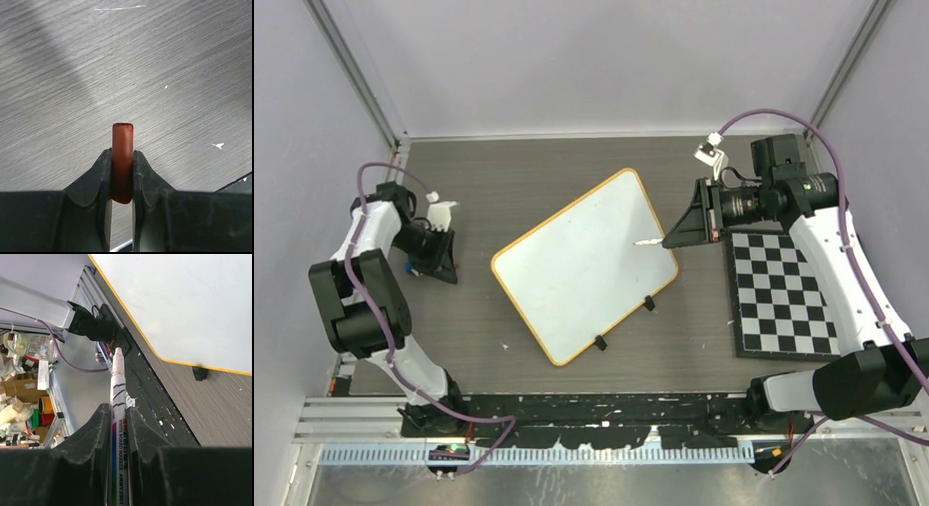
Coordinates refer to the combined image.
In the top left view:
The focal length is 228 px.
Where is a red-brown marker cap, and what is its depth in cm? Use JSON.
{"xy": [122, 139], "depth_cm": 11.4}
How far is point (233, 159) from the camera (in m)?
0.312
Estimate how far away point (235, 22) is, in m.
0.191
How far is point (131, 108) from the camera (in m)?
0.205
